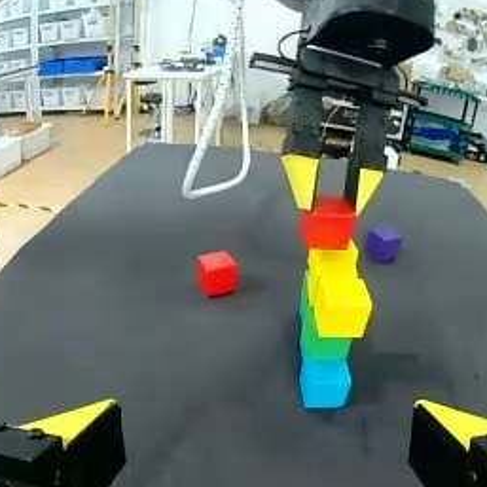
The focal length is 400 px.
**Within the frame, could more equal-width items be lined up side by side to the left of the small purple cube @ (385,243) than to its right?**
Yes.

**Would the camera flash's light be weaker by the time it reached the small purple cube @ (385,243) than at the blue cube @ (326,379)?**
Yes.

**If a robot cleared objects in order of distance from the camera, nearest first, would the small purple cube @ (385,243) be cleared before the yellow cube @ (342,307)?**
No.

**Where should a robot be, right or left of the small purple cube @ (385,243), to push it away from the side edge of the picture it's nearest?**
Right.

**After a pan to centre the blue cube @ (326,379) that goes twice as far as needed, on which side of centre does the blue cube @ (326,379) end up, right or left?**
Left.

